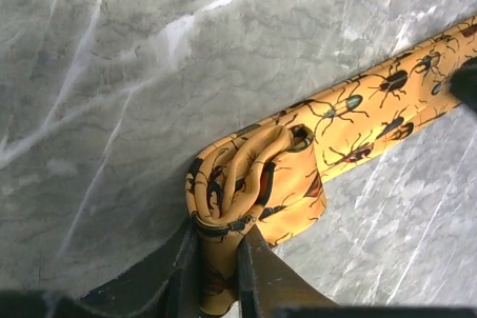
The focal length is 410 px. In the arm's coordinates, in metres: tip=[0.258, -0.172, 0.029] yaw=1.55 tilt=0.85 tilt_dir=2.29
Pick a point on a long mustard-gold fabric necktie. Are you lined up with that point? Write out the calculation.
Long mustard-gold fabric necktie: at (259, 177)
Going straight down, the gripper lands at: (191, 205)
Offset right in the picture ~ 0.009 m
Offset up in the picture ~ 0.019 m
Picture right, in the arm's axes = (cos(yaw), sin(yaw)) = (cos(1.55), sin(1.55)) = (0.021, 1.000)
Picture up, in the arm's axes = (-sin(yaw), cos(yaw)) = (-1.000, 0.021)
Move = offset right * picture right + offset up * picture up = 0.009 * (0.021, 1.000) + 0.019 * (-1.000, 0.021) = (-0.019, 0.009) m
New position = tip + move = (0.258, -0.172) + (-0.019, 0.009) = (0.239, -0.163) m
Distance to move = sqrt((-0.019)**2 + 0.009**2) = 0.021 m
Lined up (within 0.02 m)? 0.021 >= 0.02, so no
